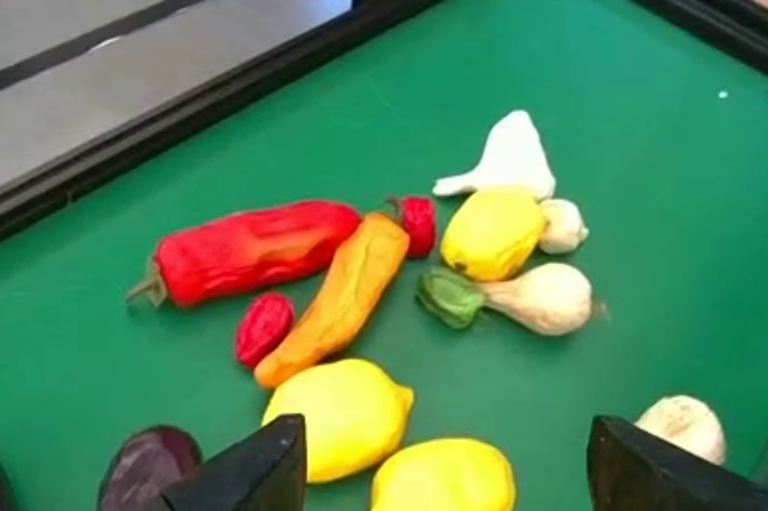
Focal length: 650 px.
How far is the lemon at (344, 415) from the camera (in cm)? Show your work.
Physical size ≈ 5.0 cm
Opposite edges: (309, 370), (379, 459)
Apparent size = √((379 − 309)² + (459 − 370)²) = 113 px
Distance from the camera = focal length × physical size / apparent size = 650 × 5.0 / 113 = 28.8 cm
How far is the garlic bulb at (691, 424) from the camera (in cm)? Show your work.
Physical size ≈ 3.8 cm
Opposite edges: (652, 405), (725, 441)
Apparent size = √((725 − 652)² + (441 − 405)²) = 81 px
Distance from the camera = focal length × physical size / apparent size = 650 × 3.8 / 81 = 30.5 cm
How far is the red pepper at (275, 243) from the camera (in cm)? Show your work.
Physical size ≈ 11.8 cm
Opposite edges: (144, 277), (358, 223)
Apparent size = √((358 − 144)² + (277 − 223)²) = 221 px
Distance from the camera = focal length × physical size / apparent size = 650 × 11.8 / 221 = 34.7 cm
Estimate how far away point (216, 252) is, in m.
0.329
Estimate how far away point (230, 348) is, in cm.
33.3
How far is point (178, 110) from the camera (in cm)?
40.7
